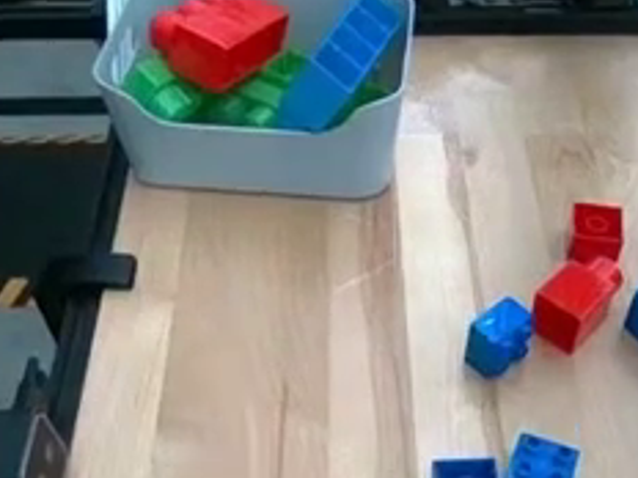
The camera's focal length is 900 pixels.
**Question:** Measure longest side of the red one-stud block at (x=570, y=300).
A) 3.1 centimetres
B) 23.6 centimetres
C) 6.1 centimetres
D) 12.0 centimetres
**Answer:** C) 6.1 centimetres

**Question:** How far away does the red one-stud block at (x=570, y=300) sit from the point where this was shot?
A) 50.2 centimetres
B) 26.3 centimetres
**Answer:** A) 50.2 centimetres

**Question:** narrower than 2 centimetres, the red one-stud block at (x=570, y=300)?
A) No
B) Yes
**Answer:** A) No

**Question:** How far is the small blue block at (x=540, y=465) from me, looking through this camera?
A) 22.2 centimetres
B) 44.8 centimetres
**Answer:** B) 44.8 centimetres

